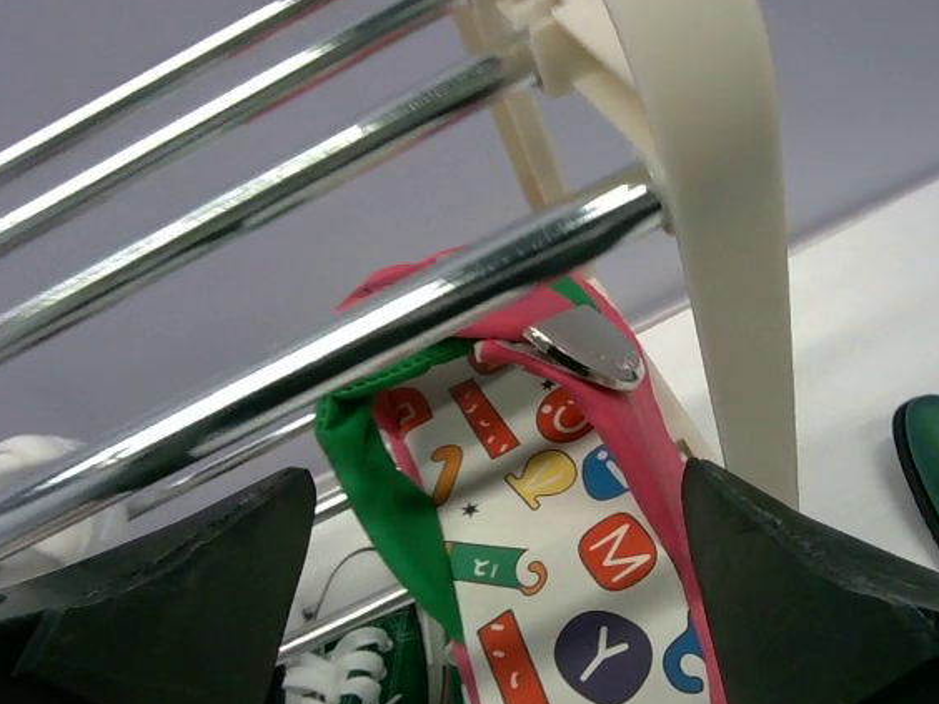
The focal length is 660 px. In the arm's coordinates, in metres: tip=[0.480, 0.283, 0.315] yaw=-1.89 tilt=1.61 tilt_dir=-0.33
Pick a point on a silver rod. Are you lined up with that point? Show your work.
Silver rod: at (476, 82)
Spot straight below the gripper: (575, 584)
Offset right in the image ≈ 0.024 m, ignoring height (the point only appears left of the landing spot because of the viewpoint)
Offset up in the image ≈ 0.047 m
Image right, in the arm's axes = (cos(yaw), sin(yaw)) = (cos(-1.89), sin(-1.89)) = (-0.314, -0.949)
Image up, in the arm's axes = (-sin(yaw), cos(yaw)) = (0.949, -0.314)
Move = offset right × image right + offset up × image up = 0.024 × (-0.314, -0.949) + 0.047 × (0.949, -0.314) = (0.037, -0.038) m
Target = tip + move = (0.480, 0.283) + (0.037, -0.038) = (0.517, 0.245) m
Length of the move = √(0.037² + (-0.038)²) = 0.053 m
Lined up (within 0.02 m)? 0.053 ≥ 0.02, so no
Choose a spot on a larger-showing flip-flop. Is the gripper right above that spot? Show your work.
Larger-showing flip-flop: at (528, 516)
Spot straight below the gripper: (575, 584)
Offset right in the image ≈ -0.013 m
Offset up in the image ≈ 0.024 m
Image right, in the arm's axes = (cos(yaw), sin(yaw)) = (cos(-1.89), sin(-1.89)) = (-0.314, -0.949)
Image up, in the arm's axes = (-sin(yaw), cos(yaw)) = (0.949, -0.314)
Move = offset right × image right + offset up × image up = -0.013 × (-0.314, -0.949) + 0.024 × (0.949, -0.314) = (0.027, 0.005) m
Target = tip + move = (0.480, 0.283) + (0.027, 0.005) = (0.507, 0.288) m
Length of the move = √(0.027² + 0.005²) = 0.027 m
Lined up (within 0.02 m)? 0.027 ≥ 0.02, so no
